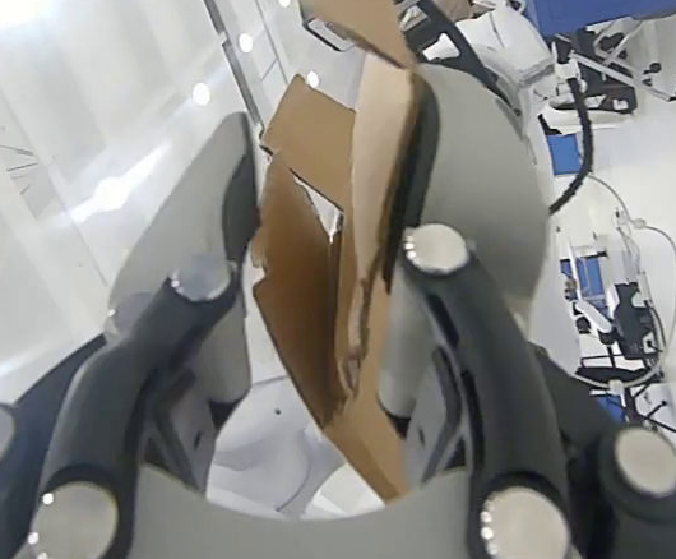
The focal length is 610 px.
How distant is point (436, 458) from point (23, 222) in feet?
14.74

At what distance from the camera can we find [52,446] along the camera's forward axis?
74 millimetres

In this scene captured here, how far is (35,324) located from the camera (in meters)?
4.11

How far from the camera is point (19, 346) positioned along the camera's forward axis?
401.5 centimetres

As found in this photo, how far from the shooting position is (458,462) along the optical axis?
0.08 m

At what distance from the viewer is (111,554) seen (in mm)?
62

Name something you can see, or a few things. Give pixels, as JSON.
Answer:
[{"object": "carton", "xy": [339, 285]}]

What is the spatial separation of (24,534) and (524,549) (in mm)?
50

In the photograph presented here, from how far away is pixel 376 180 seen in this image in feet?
0.36

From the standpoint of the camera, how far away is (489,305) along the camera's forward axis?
85 millimetres

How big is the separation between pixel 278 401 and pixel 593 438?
0.55m

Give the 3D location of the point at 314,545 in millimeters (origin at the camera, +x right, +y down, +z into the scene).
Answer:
(-2, 25, 67)

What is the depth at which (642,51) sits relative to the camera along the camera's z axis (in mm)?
3098

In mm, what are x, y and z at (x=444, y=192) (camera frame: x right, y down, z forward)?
(18, -14, 103)

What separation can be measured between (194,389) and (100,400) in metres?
0.01
